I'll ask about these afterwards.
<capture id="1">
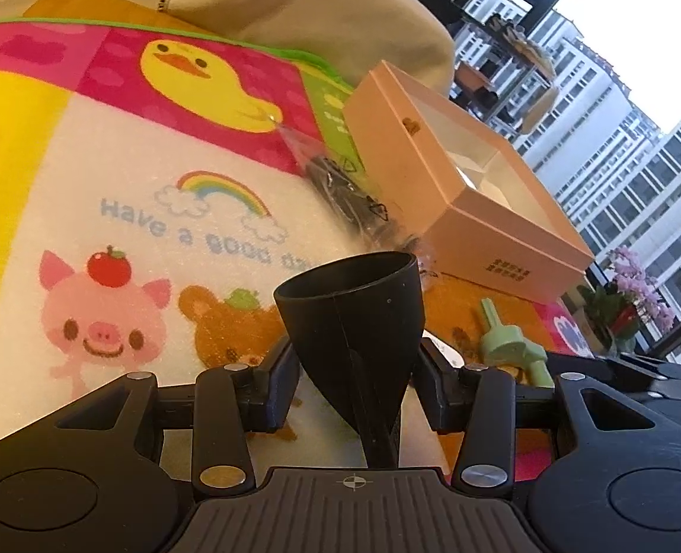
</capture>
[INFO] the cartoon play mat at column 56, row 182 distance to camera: 16.3 centimeters.
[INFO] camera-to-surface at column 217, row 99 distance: 29.4 centimeters.
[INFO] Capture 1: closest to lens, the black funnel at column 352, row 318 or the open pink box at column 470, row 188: The black funnel.
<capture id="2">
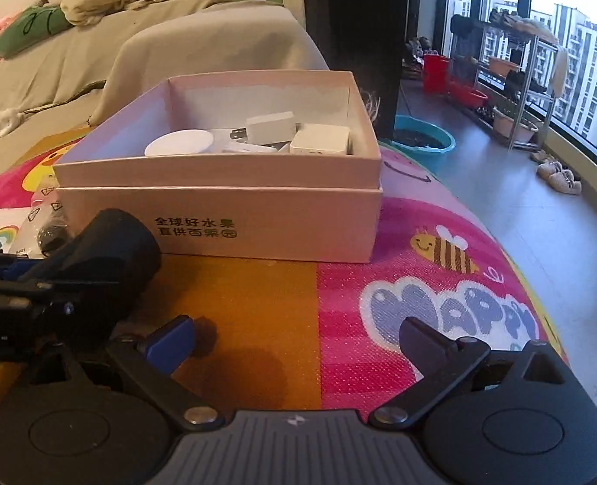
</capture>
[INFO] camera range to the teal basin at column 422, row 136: 135.7 centimeters.
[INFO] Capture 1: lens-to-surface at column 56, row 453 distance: 6.0 centimeters.
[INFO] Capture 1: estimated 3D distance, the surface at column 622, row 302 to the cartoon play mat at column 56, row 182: 188.8 centimeters.
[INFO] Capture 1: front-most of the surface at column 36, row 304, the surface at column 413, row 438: The surface at column 36, row 304.
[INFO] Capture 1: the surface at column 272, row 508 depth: 5.6 centimeters.
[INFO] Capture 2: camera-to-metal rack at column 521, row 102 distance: 145.0 centimeters.
